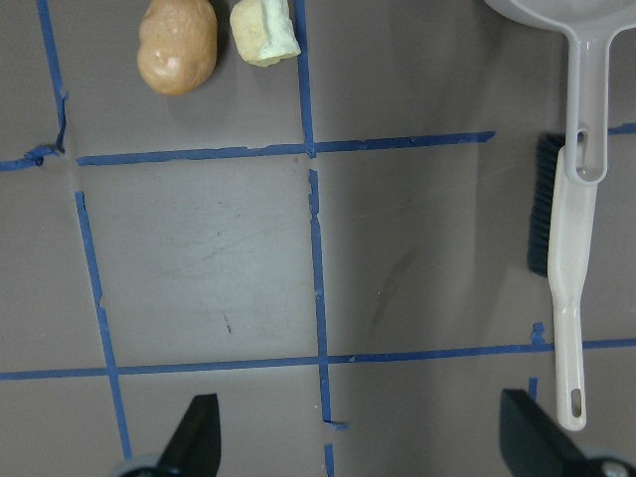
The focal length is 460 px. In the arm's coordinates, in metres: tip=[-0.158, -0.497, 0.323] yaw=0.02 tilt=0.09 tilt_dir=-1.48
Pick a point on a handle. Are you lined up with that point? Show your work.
Handle: at (588, 65)
Going straight down, the gripper lands at: (332, 230)
Offset right in the picture ≈ 0.211 m
Offset up in the picture ≈ 0.148 m
Picture right, in the arm's axes = (cos(yaw), sin(yaw)) = (cos(0.02), sin(0.02)) = (1.000, 0.020)
Picture up, in the arm's axes = (-sin(yaw), cos(yaw)) = (-0.020, 1.000)
Move = offset right × picture right + offset up × picture up = 0.211 × (1.000, 0.020) + 0.148 × (-0.020, 1.000) = (0.208, 0.152) m
Target = tip + move = (-0.158, -0.497) + (0.208, 0.152) = (0.050, -0.345) m
Length of the move = √(0.208² + 0.152²) = 0.258 m
Lined up (within 0.02 m)? 0.258 ≥ 0.02, so no
